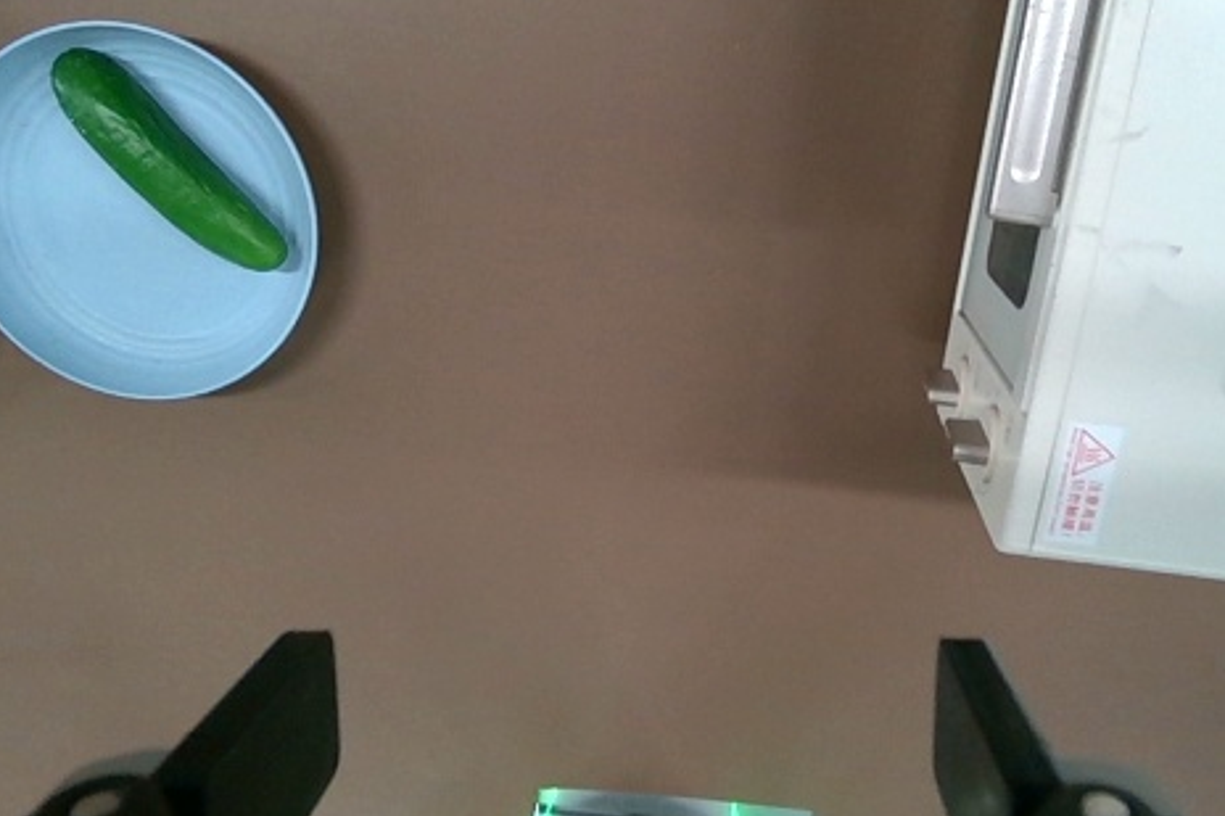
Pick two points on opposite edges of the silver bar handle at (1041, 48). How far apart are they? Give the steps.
Physical span ~ 2.4 cm
Edges: (1019, 43), (1081, 57)
Span in the image = sqrt((1081 - 1019)**2 + (57 - 43)**2) = 64 px
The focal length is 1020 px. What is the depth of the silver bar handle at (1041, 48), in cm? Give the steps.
Distance from the camera = focal length * physical span / span in the image = 1020 * 2.4 / 64 = 38.2 cm
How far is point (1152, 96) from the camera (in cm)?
38.4
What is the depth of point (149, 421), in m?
0.655
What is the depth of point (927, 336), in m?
0.627
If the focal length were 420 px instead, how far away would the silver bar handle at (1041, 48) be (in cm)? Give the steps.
Distance from the camera = focal length * physical span / span in the image = 420 * 2.4 / 64 = 15.8 cm
